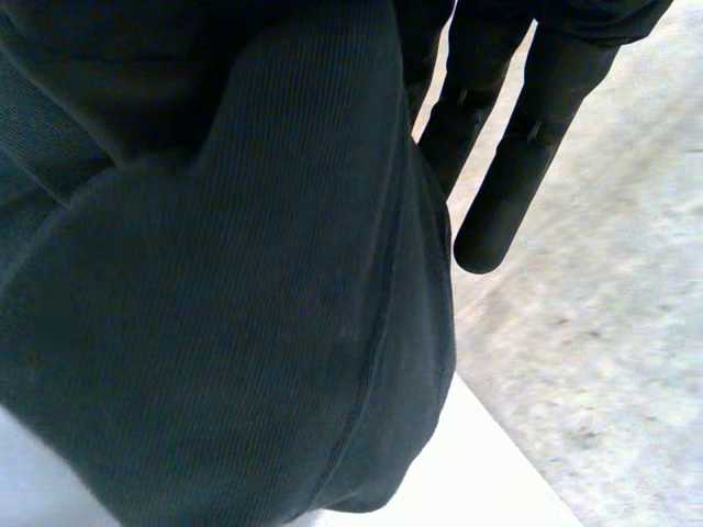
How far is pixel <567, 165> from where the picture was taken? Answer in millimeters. ~593 mm
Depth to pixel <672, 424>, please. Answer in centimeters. ~46.5 cm
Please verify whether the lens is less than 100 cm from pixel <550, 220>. Yes
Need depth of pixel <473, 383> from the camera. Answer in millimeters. ~579 mm
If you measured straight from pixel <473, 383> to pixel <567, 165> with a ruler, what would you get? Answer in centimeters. ~32.6 cm
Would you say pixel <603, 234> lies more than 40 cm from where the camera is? Yes
